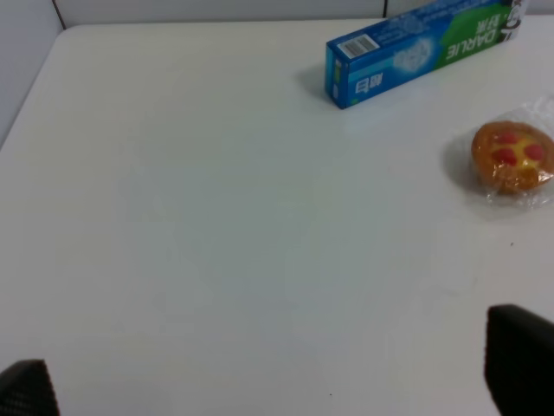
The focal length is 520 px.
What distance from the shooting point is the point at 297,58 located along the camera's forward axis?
63.4 cm

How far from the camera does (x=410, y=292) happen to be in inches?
16.69

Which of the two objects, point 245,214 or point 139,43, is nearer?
point 245,214

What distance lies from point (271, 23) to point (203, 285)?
0.399m

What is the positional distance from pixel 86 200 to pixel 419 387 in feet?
1.086

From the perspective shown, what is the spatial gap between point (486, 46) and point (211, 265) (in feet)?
1.411

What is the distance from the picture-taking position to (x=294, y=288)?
0.427 meters

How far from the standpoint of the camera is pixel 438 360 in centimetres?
38.7

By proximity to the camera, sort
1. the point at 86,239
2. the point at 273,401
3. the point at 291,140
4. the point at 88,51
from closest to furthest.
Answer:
the point at 273,401 → the point at 86,239 → the point at 291,140 → the point at 88,51

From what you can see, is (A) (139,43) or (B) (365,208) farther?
(A) (139,43)

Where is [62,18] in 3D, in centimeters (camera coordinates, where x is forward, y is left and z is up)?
(68.2, 28.1, 24.8)

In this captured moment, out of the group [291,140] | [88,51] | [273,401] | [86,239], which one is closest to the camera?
[273,401]

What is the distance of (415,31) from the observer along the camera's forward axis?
21.81 inches

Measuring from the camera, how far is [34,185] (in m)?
0.504

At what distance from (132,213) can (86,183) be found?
0.063 m

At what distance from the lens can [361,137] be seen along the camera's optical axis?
0.544m

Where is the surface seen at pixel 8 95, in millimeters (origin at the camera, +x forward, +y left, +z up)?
(560, 289, 122)

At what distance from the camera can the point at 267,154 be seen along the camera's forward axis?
1.737ft

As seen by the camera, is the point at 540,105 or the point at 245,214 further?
the point at 540,105

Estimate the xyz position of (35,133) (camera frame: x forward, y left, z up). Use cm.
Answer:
(55.2, 25.6, 8.2)

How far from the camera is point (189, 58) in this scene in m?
0.636

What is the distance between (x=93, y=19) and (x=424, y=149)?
1.494 ft

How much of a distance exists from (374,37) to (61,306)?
394mm
